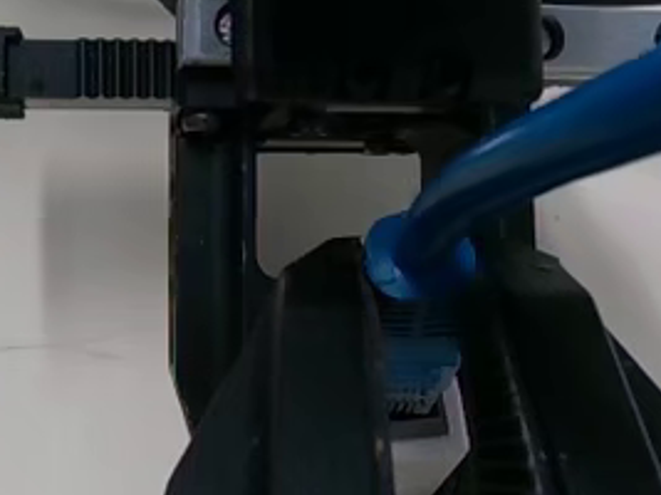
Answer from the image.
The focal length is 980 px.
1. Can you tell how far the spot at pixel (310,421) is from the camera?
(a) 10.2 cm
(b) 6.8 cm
b
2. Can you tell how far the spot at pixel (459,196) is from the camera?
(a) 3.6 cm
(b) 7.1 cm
b
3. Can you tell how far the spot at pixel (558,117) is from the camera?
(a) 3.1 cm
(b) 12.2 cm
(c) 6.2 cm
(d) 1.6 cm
c
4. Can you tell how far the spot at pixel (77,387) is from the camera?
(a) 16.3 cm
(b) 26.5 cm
a
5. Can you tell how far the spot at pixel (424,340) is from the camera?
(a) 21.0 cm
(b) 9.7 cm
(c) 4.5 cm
b
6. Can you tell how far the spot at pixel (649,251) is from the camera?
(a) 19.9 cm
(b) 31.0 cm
a
